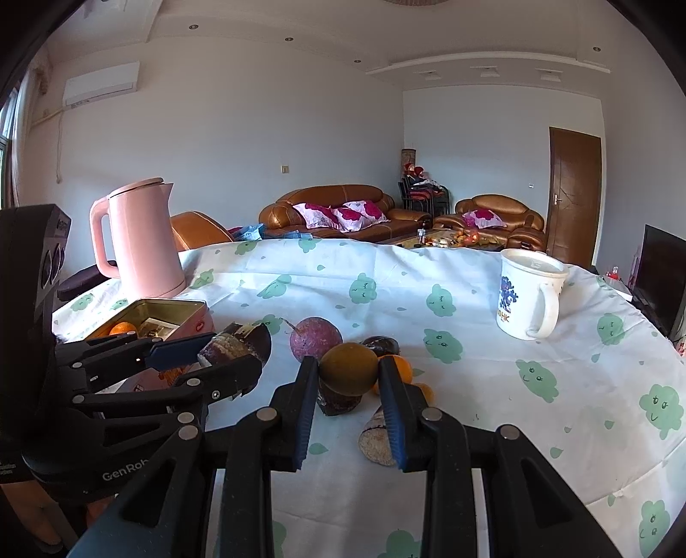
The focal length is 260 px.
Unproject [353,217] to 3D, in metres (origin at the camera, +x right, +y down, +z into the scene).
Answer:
(0.083, -0.844, 2.763)

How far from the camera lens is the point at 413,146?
4026 millimetres

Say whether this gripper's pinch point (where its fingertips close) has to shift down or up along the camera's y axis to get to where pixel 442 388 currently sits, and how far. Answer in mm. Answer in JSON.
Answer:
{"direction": "down", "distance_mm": 48}

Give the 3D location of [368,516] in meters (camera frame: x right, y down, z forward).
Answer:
(0.013, 0.135, 0.119)

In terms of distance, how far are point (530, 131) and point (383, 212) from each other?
2.729m

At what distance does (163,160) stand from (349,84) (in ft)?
9.157

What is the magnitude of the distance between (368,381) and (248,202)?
2874 millimetres

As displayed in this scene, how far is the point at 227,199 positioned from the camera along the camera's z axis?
2.394 metres

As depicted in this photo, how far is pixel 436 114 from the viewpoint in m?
3.523

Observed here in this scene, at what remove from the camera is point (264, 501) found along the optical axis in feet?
0.147

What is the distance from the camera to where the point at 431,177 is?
4.035m

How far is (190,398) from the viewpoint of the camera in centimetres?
9.5

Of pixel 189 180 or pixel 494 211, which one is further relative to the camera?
pixel 494 211

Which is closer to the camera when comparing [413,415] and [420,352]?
[413,415]

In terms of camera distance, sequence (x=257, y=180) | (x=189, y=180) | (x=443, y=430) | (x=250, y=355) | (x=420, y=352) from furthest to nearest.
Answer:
1. (x=257, y=180)
2. (x=189, y=180)
3. (x=420, y=352)
4. (x=250, y=355)
5. (x=443, y=430)

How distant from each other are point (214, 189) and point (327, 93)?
2046mm

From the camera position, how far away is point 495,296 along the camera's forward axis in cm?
35.7

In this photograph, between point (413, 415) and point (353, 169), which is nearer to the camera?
point (413, 415)

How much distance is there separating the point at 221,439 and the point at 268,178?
3.042 metres

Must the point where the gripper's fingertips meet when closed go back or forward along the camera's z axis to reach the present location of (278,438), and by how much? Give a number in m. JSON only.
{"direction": "back", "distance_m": 0.060}

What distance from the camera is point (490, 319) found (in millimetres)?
329

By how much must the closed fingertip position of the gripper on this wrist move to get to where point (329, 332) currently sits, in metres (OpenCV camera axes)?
(-0.016, -0.003, 0.112)

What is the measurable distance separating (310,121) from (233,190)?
53.56 inches

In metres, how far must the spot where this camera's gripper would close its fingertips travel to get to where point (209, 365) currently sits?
0.081

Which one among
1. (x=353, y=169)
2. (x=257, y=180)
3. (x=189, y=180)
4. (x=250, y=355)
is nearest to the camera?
(x=250, y=355)

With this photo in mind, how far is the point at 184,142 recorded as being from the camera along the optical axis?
6.094 feet

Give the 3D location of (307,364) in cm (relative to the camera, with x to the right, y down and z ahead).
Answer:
(-1.7, 3.0, 11.2)
